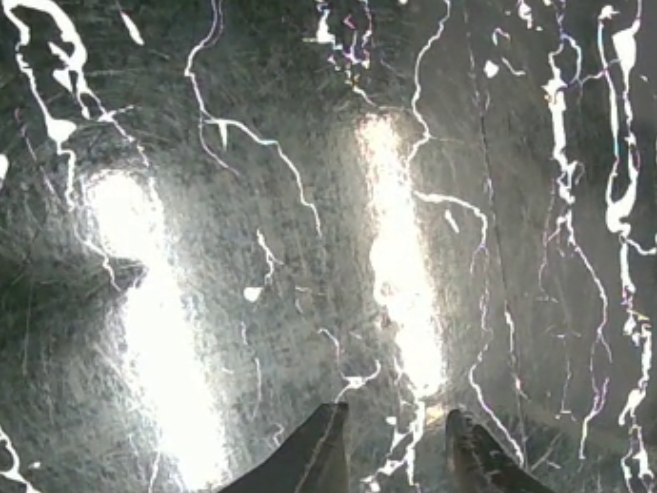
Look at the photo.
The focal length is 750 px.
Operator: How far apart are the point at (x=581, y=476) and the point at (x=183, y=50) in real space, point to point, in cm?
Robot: 27.4
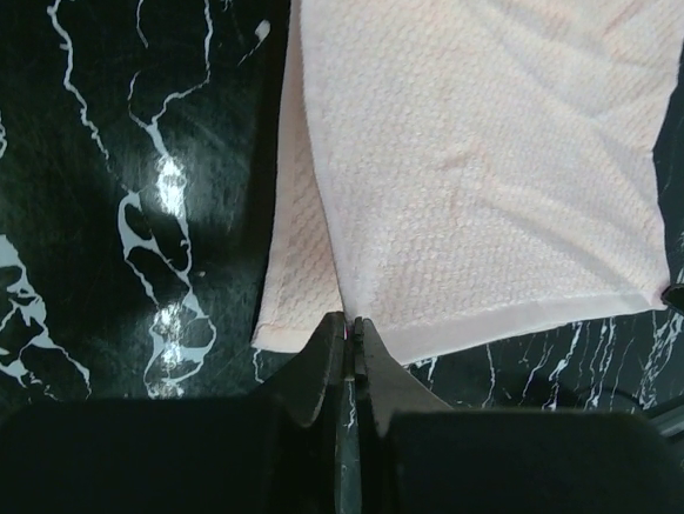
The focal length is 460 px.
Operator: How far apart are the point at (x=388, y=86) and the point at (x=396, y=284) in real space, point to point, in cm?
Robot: 8.8
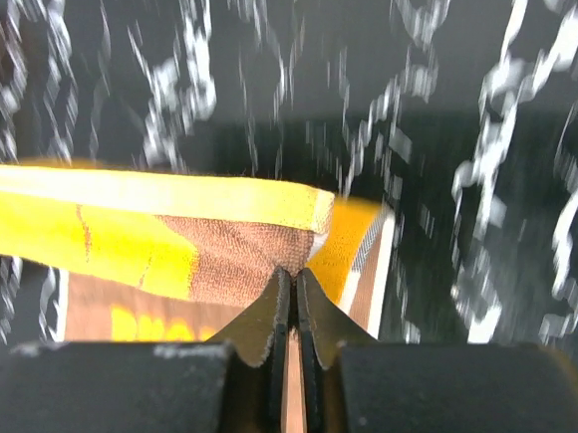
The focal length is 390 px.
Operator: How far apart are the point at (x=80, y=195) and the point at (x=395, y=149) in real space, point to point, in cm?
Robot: 16.6
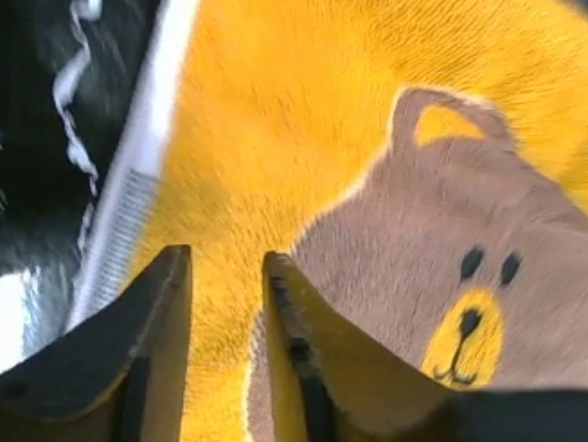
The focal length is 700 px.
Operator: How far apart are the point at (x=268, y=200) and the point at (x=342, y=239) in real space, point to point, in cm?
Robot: 2.8
